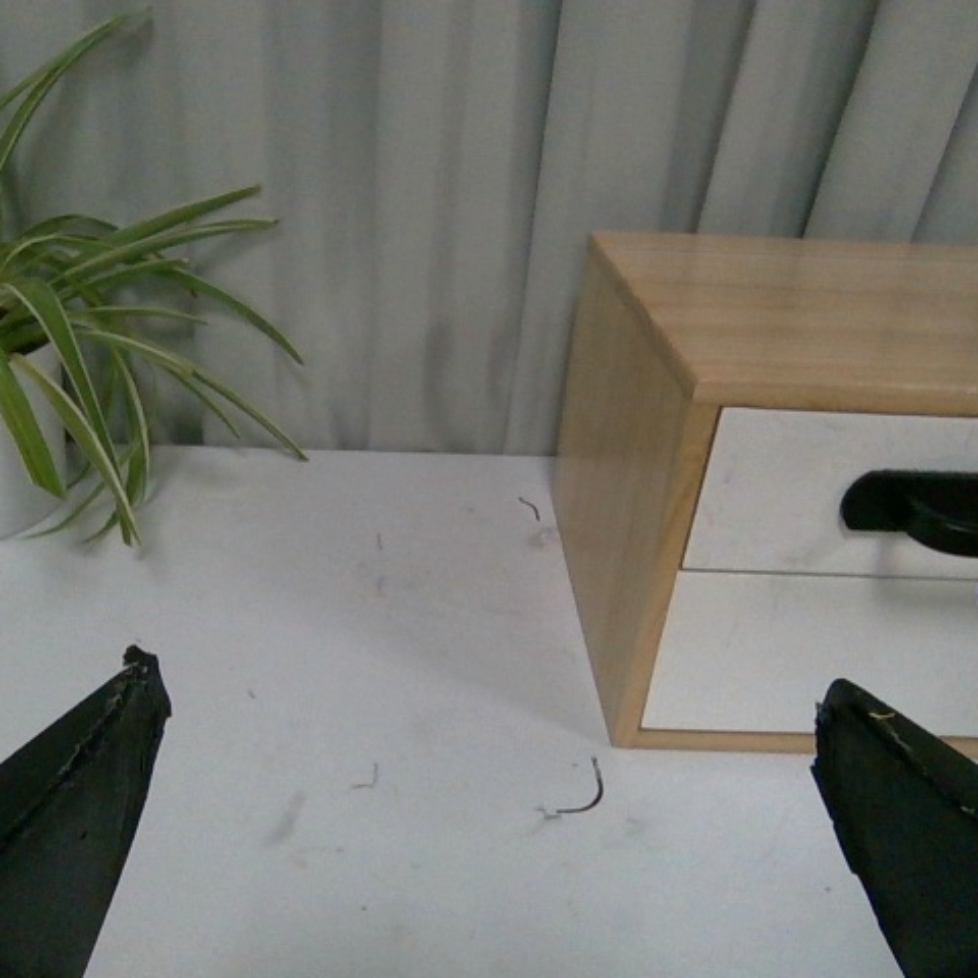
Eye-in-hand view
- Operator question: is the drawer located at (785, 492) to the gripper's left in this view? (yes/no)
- No
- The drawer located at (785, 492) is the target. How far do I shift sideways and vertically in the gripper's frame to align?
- It's 15.3 cm right and 10.0 cm down in the gripper's frame.
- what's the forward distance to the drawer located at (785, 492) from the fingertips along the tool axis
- The drawer located at (785, 492): 22.3 cm.
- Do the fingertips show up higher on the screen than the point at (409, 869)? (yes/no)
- Yes.
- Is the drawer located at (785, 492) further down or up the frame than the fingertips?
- In the frame, the drawer located at (785, 492) appears further up.
